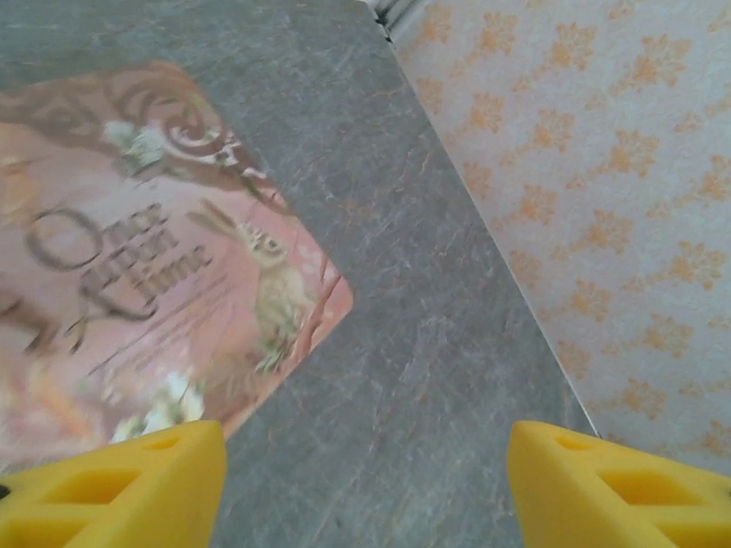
Q1. In this picture, how far from the camera is the spot at 569,400 in centimeters?
A1. 53.2 centimetres.

Q2. Can you tell if the spot at 641,420 is closer to the camera than the spot at 286,142? Yes or no?
A2. No.

Q3. I want the one farther from the camera, the spot at 340,188 or the spot at 584,265.
A3. The spot at 584,265.

Q4. So is the spot at 145,387 further from the camera than 40 centimetres, would you say? Yes or no?
A4. No.

